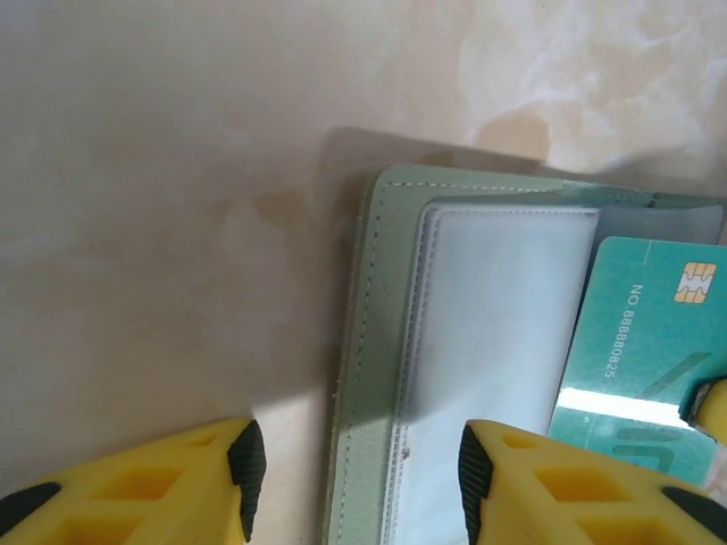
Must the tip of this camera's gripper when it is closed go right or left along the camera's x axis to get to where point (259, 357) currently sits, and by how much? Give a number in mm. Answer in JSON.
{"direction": "left", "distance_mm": 20}

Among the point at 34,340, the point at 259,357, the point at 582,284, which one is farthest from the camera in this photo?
the point at 582,284

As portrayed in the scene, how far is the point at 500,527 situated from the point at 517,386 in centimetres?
5.4

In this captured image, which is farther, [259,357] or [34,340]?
[259,357]

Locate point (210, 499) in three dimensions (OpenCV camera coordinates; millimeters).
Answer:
(-21, 33, 66)

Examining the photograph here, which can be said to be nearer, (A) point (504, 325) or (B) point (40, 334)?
(B) point (40, 334)

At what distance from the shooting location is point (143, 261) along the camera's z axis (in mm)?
72

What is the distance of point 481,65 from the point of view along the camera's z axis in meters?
0.094

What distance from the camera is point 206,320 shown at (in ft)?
0.264

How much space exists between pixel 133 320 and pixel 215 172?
28 mm

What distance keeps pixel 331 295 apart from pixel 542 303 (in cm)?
5.8

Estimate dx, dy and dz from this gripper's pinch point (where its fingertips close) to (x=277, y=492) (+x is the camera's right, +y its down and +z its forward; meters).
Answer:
(-0.019, 0.015, 0.007)

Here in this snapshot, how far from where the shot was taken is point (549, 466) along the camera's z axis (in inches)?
2.74

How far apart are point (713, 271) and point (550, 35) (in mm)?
76

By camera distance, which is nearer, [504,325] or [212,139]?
[212,139]

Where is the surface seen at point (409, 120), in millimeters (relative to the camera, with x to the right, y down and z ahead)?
(11, -31, 89)

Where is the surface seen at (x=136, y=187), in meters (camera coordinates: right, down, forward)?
(-0.034, -0.014, 0.068)

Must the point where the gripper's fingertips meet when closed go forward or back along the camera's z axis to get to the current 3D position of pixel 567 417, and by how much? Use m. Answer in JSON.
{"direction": "forward", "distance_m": 0.039}

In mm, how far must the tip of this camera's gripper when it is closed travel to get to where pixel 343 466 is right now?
10

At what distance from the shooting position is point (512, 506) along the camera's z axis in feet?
0.208

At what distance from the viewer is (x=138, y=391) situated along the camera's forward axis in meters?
0.078

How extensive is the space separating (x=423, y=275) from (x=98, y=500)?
0.065m

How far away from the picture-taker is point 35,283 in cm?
6.6

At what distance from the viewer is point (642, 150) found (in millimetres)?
132

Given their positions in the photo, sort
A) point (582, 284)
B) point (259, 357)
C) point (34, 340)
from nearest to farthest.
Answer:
1. point (34, 340)
2. point (259, 357)
3. point (582, 284)

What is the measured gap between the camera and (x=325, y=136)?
3.20 inches

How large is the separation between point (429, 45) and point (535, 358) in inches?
3.21
